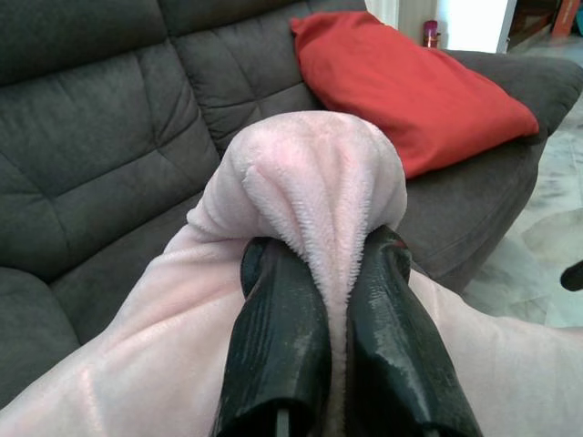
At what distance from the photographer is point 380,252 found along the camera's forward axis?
0.07 meters

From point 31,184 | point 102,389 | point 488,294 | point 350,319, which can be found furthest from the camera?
point 488,294

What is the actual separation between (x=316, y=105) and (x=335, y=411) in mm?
990

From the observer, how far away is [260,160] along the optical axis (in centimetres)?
7.6

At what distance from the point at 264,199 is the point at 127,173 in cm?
73.3

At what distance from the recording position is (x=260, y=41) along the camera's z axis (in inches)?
35.99

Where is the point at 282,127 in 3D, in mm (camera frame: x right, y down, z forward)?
(-2, -20, 85)

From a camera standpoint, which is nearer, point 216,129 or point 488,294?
point 216,129

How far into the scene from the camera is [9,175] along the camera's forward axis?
0.60 metres

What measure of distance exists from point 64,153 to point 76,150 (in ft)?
0.07

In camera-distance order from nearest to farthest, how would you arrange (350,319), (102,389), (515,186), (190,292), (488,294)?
(350,319)
(102,389)
(190,292)
(515,186)
(488,294)

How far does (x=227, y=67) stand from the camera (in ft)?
2.85

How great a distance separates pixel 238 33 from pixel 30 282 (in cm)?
68.6

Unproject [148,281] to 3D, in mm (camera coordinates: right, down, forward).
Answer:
(-46, 21, 116)

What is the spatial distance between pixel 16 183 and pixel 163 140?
0.28m

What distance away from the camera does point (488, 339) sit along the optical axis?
126 mm

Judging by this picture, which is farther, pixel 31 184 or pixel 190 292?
pixel 31 184

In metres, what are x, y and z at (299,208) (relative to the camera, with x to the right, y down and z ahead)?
(0.001, -0.001, 0.070)

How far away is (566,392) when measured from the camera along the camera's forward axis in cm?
12.7

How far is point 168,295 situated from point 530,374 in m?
0.13

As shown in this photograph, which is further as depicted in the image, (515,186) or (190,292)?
(515,186)

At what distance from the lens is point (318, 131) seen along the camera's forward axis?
8.5 cm

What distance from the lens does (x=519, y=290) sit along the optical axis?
1.06 m
